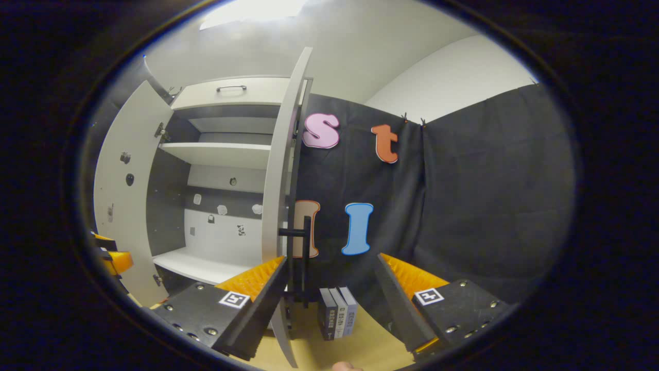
Question: Depth difference? point (432, 88) vs. point (443, 238).
a: 0.339 meters b: 1.217 meters c: 0.179 meters d: 0.643 meters
Answer: c

Question: depth of point (388, 242) relative to point (264, 285), how much more
a: 0.672 meters b: 0.342 meters
Answer: a

Question: 0.4 meters — is point (329, 197) closer than that to the camera?
a: No b: Yes
Answer: a

Question: Does the gap between the lens and point (300, 119) exceed 0.2 meters?
a: No b: Yes
Answer: b

